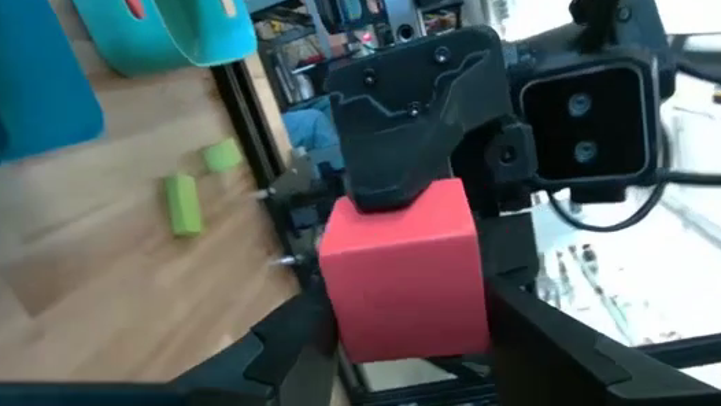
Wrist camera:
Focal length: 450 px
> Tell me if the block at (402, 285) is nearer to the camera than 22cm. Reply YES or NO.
YES
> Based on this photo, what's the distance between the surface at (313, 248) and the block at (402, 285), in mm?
The distance of the surface at (313, 248) from the block at (402, 285) is about 619mm.
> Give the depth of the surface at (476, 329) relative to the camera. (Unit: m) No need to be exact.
The estimated depth of the surface at (476, 329) from the camera is 0.10m.
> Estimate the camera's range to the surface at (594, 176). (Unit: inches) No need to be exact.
The surface at (594, 176) sits 7in from the camera.
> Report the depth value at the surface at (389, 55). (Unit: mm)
Relative to the camera, the surface at (389, 55) sits at a depth of 178mm.
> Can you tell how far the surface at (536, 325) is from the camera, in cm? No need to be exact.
The range from the camera to the surface at (536, 325) is 8cm.
